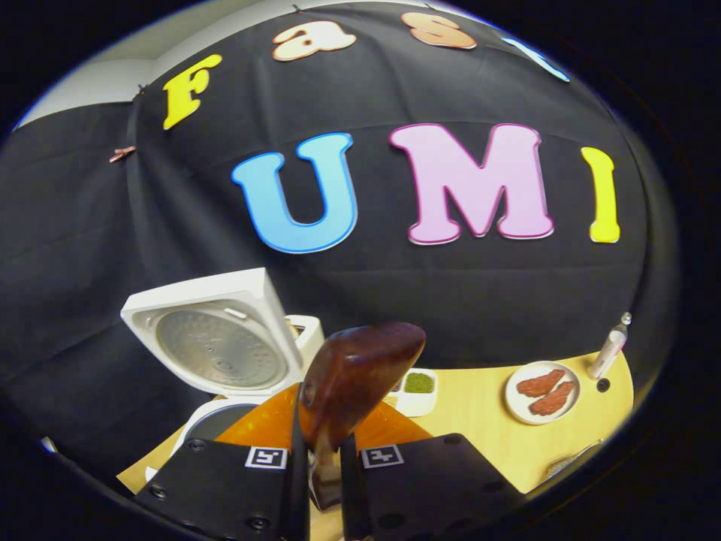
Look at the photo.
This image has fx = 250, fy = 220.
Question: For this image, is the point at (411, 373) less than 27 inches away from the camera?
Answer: Yes.

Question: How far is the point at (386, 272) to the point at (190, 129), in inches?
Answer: 31.7

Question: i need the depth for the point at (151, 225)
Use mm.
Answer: 672

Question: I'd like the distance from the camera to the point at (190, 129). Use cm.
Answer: 51.5

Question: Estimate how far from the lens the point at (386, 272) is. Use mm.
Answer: 602

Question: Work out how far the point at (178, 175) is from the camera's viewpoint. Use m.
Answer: 0.590

